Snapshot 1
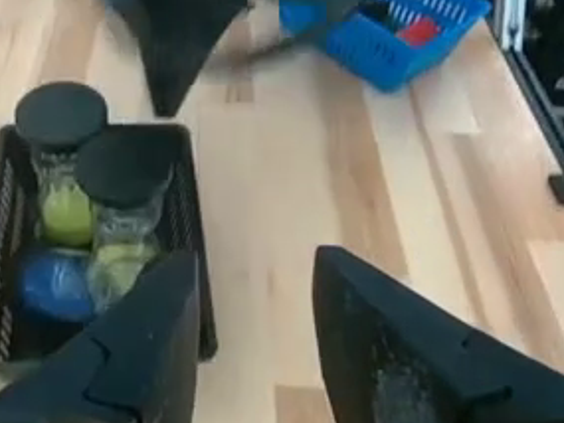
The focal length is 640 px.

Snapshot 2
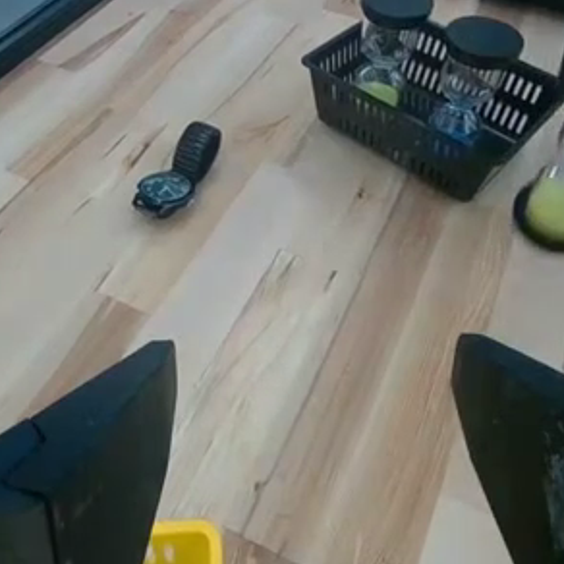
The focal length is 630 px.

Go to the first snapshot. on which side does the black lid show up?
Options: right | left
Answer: left
